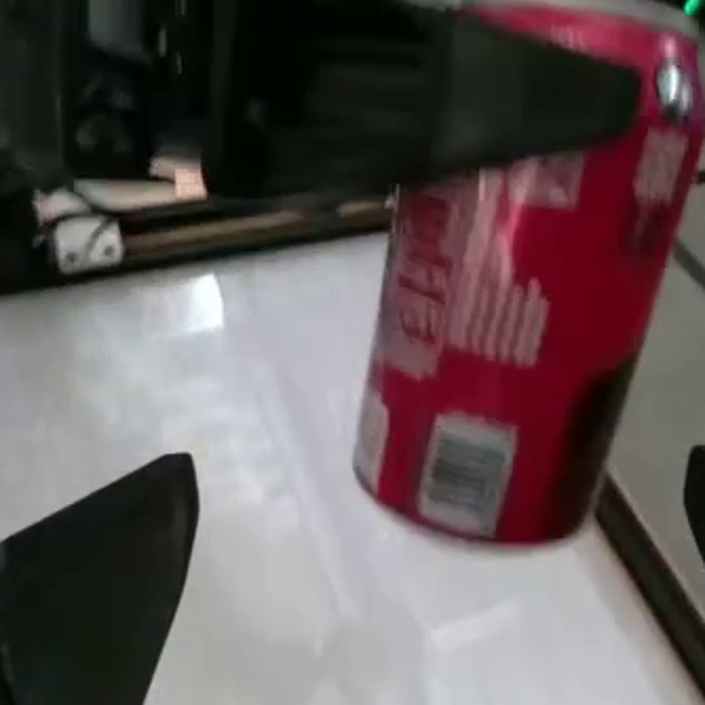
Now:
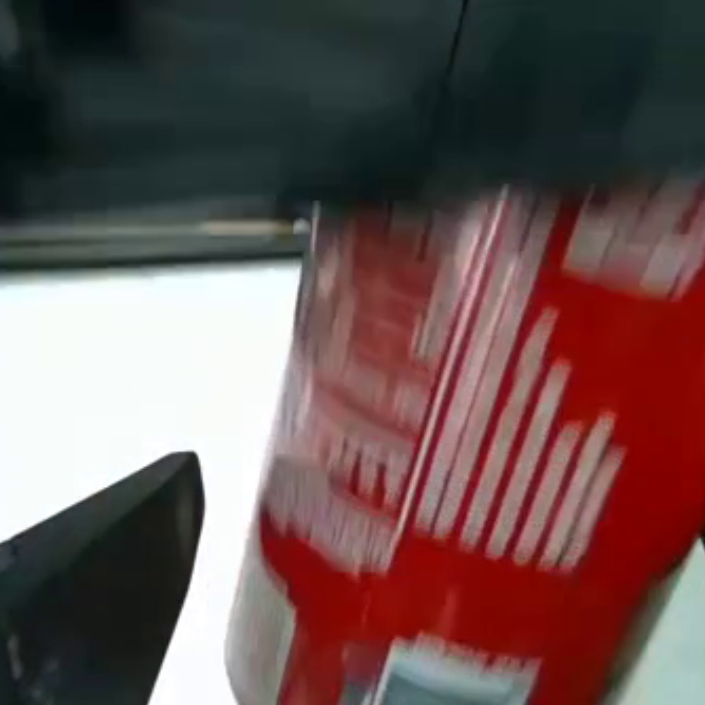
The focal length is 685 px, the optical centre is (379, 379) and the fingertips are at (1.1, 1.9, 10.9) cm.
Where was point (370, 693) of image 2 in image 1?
[426, 449]
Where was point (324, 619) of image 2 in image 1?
[401, 409]
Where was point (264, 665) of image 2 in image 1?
[373, 446]
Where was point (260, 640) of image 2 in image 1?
[371, 433]
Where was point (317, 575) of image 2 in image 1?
[399, 384]
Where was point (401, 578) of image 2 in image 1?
[441, 377]
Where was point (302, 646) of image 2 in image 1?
[391, 427]
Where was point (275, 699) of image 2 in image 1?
[379, 463]
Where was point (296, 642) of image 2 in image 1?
[389, 427]
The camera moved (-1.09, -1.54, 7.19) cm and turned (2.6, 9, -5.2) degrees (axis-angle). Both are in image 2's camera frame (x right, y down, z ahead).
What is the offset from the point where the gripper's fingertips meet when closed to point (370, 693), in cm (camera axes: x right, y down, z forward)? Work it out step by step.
Match in image 1: (426, 449)
Lens distortion: small
With the camera's turn undone = (426, 449) rotated by (-2.6, -9, 5.2) degrees = (310, 480)
Disparity in y = 480 - 693 = -213 px
Pixels from centre = 480 - 379 = 101 px
Depth = (focal length * move down - pixels from centre * move ahead) / disparity = (685 * (-1.54) - 101 * 7.19) / (-213) = (-1054.9 - 726.19) / (-213) = -1781.09 / (-213) = 8.4 cm
Right of the camera = (x - centre x) * depth / focal length = (370 - 379) * 8.4 / 685 = -0.1 cm
Down from the camera = (y - centre y) * depth / focal length = (693 - 379) * 8.4 / 685 = 3.9 cm
Offset = (right, down, depth) - fingertips = (-0.1, 3.9, 8.4) - (1.1, 1.9, 10.9) = (-1.2, 2.0, -2.5) cm
Would closing now pinch that exact spot? maybe
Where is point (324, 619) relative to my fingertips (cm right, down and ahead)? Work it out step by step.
Match in image 1: (401, 409)
Lens distortion: small
With the camera's turn undone = (401, 409) rotated by (-2.6, -9, 5.2) degrees = (289, 438)
Disparity in y = 438 - 619 = -181 px
Pixels from centre = 438 - 379 = 59 px
Depth = (focal length * move down - pixels from centre * move ahead) / disparity = (685 * (-1.54) - 59 * 7.19) / (-181) = (-1054.9 - 424.21) / (-181) = -1479.11 / (-181) = 8.2 cm
Right of the camera = (x - centre x) * depth / focal length = (324 - 379) * 8.2 / 685 = -0.7 cm
Down from the camera = (y - centre y) * depth / focal length = (619 - 379) * 8.2 / 685 = 2.9 cm
Offset = (right, down, depth) - fingertips = (-0.7, 2.9, 8.2) - (1.1, 1.9, 10.9) = (-1.8, 1.0, -2.7) cm
Would closing now pinch that exact spot? maybe
